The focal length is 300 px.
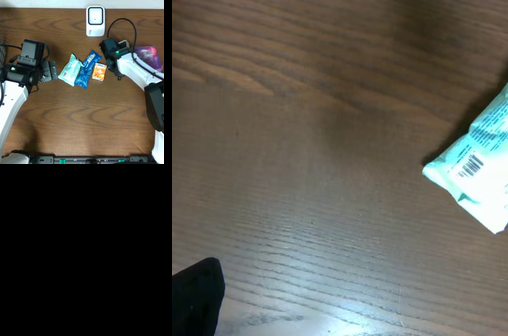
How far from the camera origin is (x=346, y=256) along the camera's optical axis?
26.2 centimetres

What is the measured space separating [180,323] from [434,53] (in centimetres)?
25.9

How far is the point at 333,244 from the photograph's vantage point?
0.862 ft

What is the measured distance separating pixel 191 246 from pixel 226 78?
146 millimetres

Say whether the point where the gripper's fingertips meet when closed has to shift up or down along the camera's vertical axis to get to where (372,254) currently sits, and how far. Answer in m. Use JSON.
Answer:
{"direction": "down", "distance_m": 0.041}

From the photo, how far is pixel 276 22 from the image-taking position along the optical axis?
10.45 inches

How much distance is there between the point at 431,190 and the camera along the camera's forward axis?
25.9cm

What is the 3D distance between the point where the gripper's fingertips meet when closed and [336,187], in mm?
169

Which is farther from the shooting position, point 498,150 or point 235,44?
point 235,44

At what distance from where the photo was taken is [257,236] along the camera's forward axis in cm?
26.5

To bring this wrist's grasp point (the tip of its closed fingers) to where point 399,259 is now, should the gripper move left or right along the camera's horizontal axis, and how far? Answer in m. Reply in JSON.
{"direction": "right", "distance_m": 0.044}

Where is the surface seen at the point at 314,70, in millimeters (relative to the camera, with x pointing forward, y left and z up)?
(264, 22, 84)

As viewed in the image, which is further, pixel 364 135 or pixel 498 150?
pixel 364 135

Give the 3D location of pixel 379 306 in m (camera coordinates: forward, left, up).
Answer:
(0.261, -0.035, -0.121)

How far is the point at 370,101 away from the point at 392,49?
49 mm

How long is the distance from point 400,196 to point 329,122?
9.0 cm

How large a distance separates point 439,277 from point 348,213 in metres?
0.097

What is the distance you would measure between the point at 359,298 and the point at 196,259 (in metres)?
0.143

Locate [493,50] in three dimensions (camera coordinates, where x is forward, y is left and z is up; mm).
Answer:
(257, -136, 104)

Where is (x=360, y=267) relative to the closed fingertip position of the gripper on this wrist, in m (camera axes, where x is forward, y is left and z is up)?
(0.167, -0.011, -0.052)

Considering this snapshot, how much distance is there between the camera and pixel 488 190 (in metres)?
0.232

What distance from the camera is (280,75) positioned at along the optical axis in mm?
265

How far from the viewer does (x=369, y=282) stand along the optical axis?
26.1 cm

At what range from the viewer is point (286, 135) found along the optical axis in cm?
26.5
